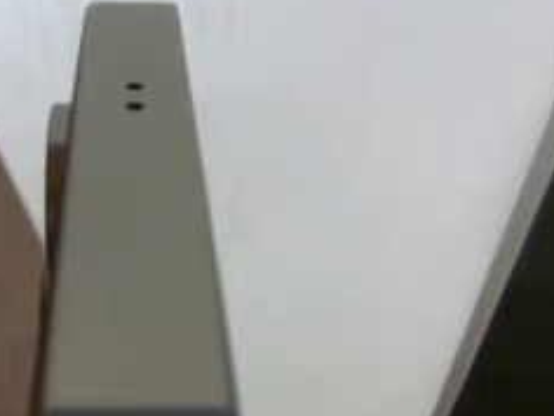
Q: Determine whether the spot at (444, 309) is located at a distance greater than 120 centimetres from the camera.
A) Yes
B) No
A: B)
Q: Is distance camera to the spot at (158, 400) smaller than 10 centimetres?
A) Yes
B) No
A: A)
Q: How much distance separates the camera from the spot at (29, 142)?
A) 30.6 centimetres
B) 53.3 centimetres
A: B)
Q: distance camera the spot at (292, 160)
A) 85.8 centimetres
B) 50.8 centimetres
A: B)
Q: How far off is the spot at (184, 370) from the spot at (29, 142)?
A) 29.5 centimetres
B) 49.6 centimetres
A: B)
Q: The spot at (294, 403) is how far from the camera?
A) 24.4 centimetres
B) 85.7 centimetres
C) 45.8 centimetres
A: B)
